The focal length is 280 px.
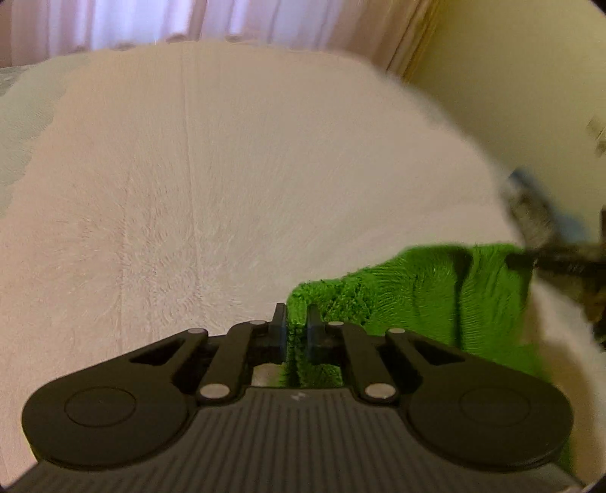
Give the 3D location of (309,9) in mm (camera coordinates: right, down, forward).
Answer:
(53, -1219, 1130)

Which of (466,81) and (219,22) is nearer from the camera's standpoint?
(219,22)

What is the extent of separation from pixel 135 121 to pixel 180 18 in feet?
3.456

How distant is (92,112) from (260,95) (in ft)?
1.086

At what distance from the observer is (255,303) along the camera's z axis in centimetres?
24.9

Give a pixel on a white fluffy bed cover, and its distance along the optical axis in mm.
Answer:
[189, 190], 311 mm

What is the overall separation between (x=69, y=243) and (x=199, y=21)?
4.213 feet

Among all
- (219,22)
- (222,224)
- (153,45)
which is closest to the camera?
(222,224)

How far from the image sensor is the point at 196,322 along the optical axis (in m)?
0.220

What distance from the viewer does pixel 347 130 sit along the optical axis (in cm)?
52.1

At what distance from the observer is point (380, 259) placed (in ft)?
1.092

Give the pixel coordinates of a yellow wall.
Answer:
[511,95]

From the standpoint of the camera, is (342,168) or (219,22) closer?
(342,168)

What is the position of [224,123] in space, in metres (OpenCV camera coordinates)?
(-0.120, -0.192, 0.424)

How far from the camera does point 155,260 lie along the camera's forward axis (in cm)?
24.3

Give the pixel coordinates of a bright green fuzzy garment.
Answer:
[424,288]

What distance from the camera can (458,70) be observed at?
1373 mm

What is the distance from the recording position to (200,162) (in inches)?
13.61

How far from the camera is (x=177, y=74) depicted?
0.514 metres

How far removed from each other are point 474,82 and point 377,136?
1428mm
